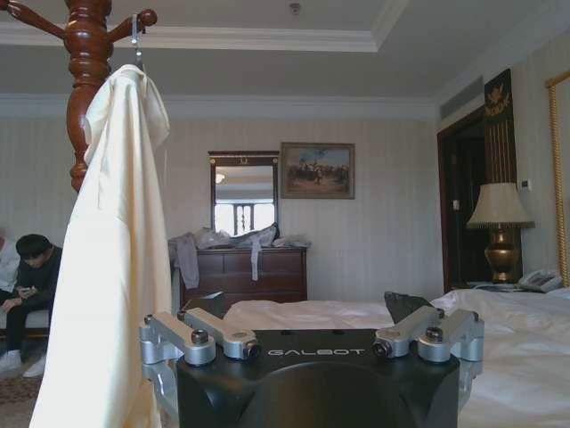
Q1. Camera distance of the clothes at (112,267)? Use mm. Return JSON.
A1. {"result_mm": 408}

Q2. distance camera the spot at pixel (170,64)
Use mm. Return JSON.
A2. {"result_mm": 3078}

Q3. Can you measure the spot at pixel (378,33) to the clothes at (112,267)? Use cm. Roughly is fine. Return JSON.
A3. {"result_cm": 300}

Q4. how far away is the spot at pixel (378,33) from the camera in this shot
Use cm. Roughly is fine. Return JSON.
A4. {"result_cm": 280}

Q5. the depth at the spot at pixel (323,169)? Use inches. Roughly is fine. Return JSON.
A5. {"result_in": 151}

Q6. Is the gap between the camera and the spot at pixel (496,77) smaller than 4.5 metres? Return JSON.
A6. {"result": true}

